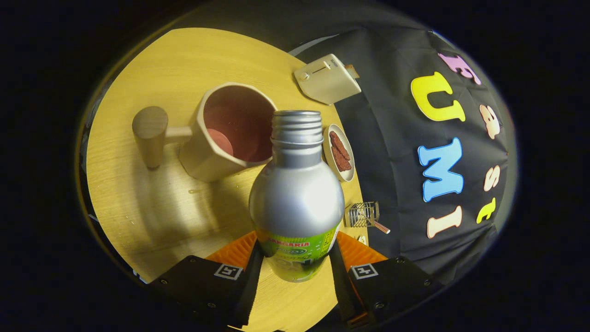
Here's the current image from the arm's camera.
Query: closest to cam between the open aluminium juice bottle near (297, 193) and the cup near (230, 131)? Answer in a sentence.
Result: Of the open aluminium juice bottle near (297, 193) and the cup near (230, 131), nearest the camera position is the open aluminium juice bottle.
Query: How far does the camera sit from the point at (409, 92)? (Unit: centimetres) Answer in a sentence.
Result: From the lens, the point at (409, 92) is about 49.5 centimetres away.
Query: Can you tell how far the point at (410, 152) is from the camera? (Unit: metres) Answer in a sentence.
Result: Measured from the camera, the point at (410, 152) is 0.571 metres away.
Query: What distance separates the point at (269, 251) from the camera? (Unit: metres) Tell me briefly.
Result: The point at (269, 251) is at a depth of 0.097 metres.
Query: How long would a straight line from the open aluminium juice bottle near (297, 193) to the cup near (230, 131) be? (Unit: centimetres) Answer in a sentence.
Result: The cup near (230, 131) lies at a distance from the open aluminium juice bottle near (297, 193) of about 16.9 centimetres.
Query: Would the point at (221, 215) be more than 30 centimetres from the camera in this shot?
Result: No
